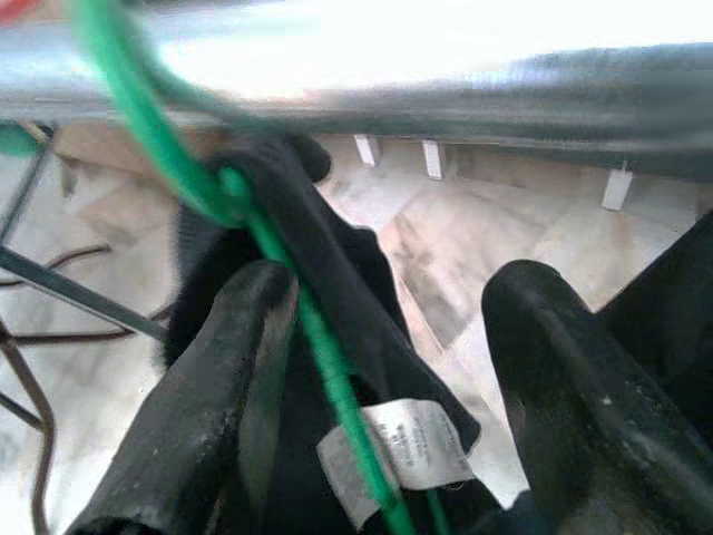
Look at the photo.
Estimate the distance between the camera and the spot at <259, 249>. Give it in m. Format: JSON
Answer:
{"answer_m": 0.102}
Quick one: depth of the spot at <225, 50>? Give it in m. Format: JSON
Answer:
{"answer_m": 0.080}
what depth is the spot at <369, 512> at
Give it in m. Format: JSON
Answer:
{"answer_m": 0.100}
